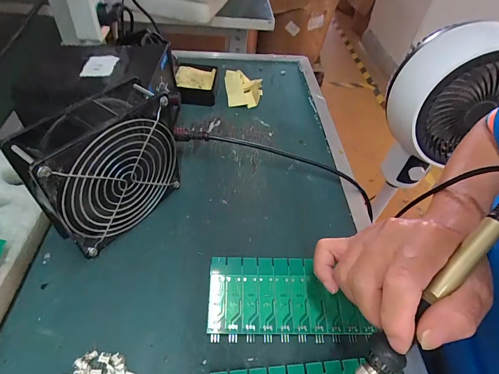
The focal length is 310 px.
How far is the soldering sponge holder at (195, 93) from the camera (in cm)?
46.5
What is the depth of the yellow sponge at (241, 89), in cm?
47.1
